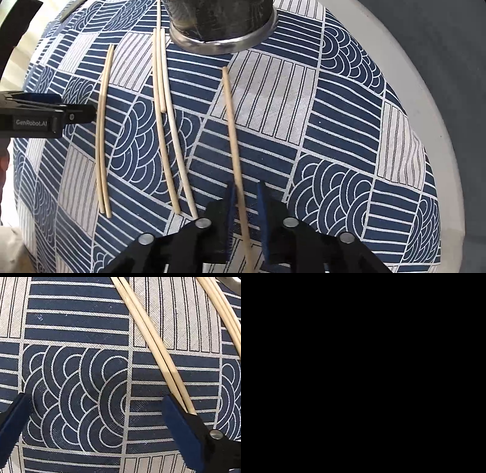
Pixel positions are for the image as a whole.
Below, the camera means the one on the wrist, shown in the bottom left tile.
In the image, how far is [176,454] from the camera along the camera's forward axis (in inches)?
5.10

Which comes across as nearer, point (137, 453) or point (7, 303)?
point (7, 303)

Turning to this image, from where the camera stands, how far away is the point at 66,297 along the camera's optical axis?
0.107m

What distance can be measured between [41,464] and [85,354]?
88mm

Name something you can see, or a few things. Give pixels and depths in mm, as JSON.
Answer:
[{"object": "blue patterned cloth", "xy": [66, 301], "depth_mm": 107}]

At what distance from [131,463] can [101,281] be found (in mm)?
129

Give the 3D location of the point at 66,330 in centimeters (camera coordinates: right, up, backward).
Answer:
(-3.4, 2.8, -10.9)

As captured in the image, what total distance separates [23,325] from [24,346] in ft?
0.045

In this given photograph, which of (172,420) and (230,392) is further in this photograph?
(230,392)

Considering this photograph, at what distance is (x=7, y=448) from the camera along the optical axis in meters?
0.070

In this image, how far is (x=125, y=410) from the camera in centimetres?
12.0

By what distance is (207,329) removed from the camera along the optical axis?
0.403 ft

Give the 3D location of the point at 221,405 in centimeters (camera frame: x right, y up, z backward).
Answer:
(8.1, -2.6, -13.1)

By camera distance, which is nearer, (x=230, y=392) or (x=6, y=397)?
(x=6, y=397)

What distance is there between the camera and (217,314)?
123 mm

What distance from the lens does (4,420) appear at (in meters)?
0.075

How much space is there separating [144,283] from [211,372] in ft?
0.263

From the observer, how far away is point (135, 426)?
0.400 ft
